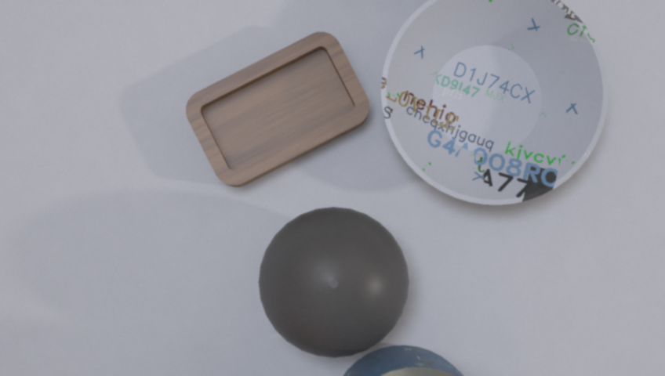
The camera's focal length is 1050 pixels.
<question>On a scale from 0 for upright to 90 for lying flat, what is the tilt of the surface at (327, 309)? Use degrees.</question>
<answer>67 deg.</answer>
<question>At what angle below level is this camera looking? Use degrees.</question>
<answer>86 deg.</answer>
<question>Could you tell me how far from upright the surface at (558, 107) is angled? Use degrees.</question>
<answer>45 deg.</answer>
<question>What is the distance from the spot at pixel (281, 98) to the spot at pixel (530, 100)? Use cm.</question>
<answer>12.7 cm.</answer>
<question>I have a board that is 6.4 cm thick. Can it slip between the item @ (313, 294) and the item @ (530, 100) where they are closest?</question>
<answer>No.</answer>
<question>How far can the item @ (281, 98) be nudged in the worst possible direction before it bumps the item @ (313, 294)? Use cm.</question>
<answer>3.1 cm.</answer>
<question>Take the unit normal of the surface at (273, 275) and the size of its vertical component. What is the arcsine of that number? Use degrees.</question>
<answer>39 deg.</answer>
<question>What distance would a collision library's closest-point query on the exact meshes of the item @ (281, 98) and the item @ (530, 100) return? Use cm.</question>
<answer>1.3 cm.</answer>
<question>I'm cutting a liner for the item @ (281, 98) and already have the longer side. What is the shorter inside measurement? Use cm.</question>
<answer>3.7 cm.</answer>
